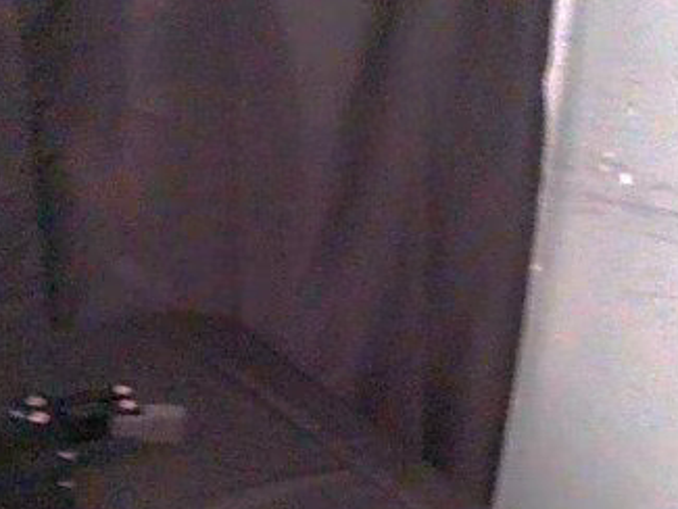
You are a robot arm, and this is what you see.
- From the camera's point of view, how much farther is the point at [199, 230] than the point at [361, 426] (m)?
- In this image, the point at [199, 230] is behind the point at [361, 426] by roughly 0.186 m.
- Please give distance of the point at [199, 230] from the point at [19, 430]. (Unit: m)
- From the point at [199, 230] to the point at [19, 430] it is 0.494 m.
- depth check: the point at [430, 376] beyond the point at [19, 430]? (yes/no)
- yes
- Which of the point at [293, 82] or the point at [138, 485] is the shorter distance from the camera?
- Weighing the point at [293, 82] against the point at [138, 485] for camera distance, the nearer is the point at [138, 485].
